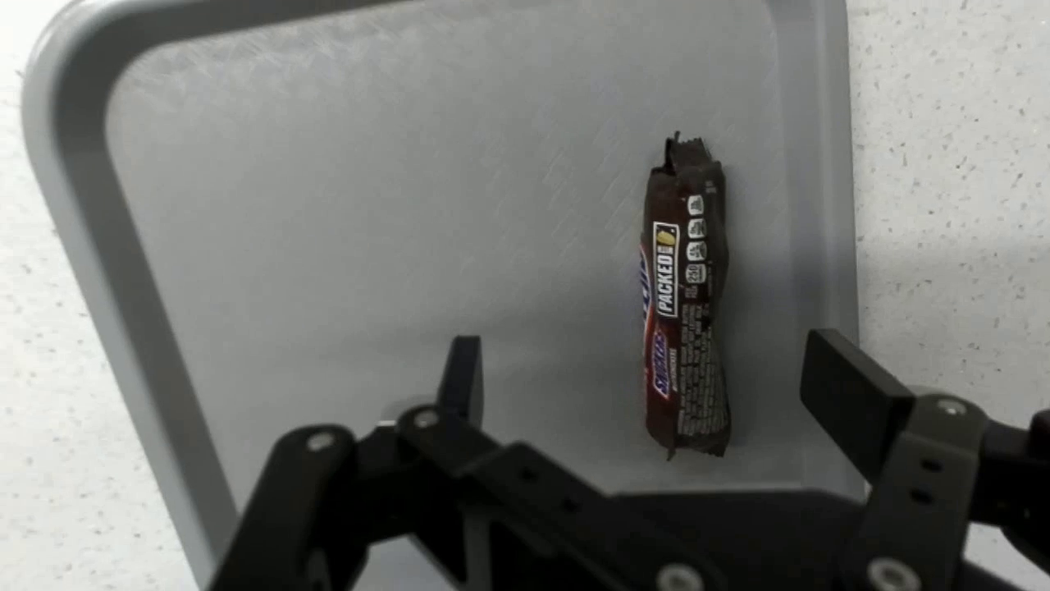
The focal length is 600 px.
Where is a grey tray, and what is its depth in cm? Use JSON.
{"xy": [340, 175], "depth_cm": 24.1}
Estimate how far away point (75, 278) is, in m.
0.23
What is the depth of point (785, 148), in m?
0.24
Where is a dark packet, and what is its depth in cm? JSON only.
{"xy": [683, 232], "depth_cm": 22.1}
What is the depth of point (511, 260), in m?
0.25
